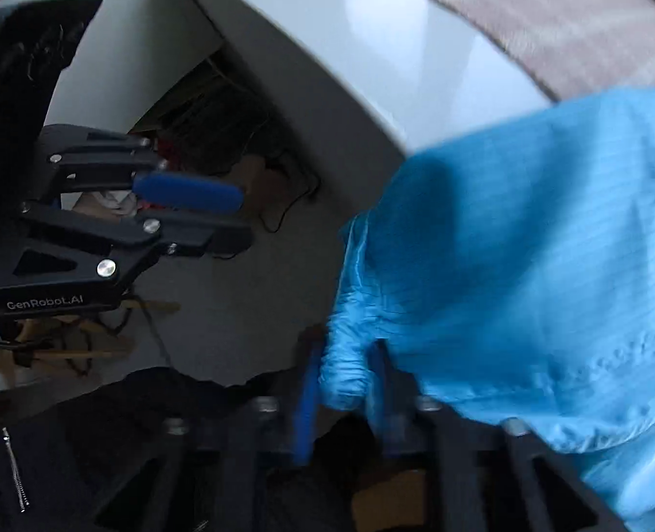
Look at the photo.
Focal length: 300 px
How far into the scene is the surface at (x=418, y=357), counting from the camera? I'd estimate 4.8 inches.
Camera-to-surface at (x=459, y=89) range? The surface at (x=459, y=89) sits about 4.8 inches away.
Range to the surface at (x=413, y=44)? The surface at (x=413, y=44) sits about 5.0 inches away.
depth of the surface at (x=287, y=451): Close to 2.6 inches.
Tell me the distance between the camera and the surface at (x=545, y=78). 4.3 inches from the camera.
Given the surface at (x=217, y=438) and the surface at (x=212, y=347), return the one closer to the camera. The surface at (x=217, y=438) is closest.
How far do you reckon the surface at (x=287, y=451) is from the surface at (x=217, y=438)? I get 0.8 inches.
